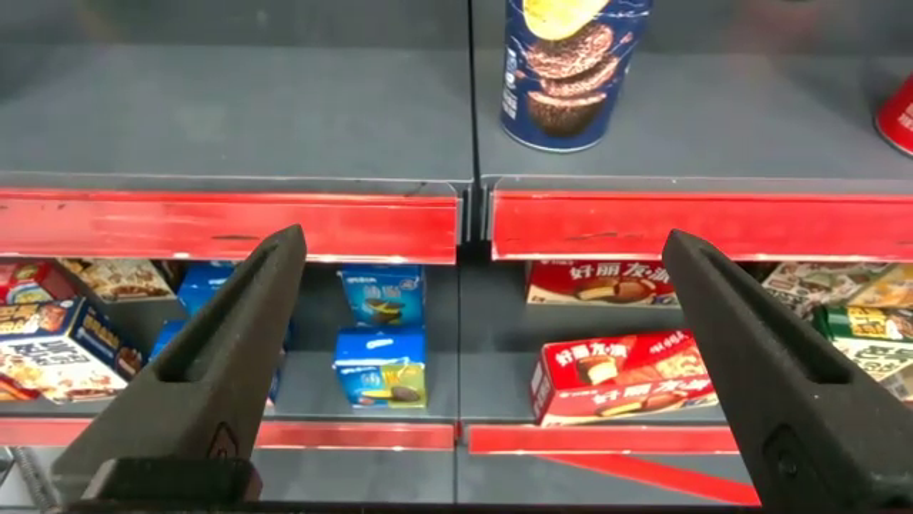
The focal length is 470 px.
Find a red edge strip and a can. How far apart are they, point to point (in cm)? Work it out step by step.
Red edge strip: pixel (90, 223), depth ≈ 25.9 cm
Can: pixel (572, 37), depth ≈ 21.4 cm
Difference across the image ≈ 27.2 cm
Depth difference = 25.9 − 21.4 = 4.5 cm
Straight-line distance = √(difference across the image² + depth difference²) = √(27.2² + 4.5²) = 27.6 cm
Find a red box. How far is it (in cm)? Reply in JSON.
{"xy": [607, 377], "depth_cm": 47.9}
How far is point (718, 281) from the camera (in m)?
0.102
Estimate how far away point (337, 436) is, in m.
0.536
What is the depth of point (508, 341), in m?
0.604
